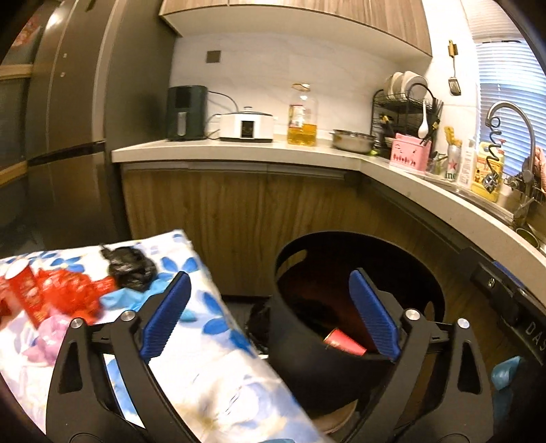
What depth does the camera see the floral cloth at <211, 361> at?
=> 17.8 centimeters.
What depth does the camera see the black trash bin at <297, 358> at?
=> 16.5 centimeters.
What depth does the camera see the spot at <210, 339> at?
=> 20.8 centimeters.
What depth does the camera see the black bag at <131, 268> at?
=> 24.1 centimeters.
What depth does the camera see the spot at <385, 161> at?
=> 82.3 centimeters.
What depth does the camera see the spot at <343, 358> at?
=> 12.5 centimeters.
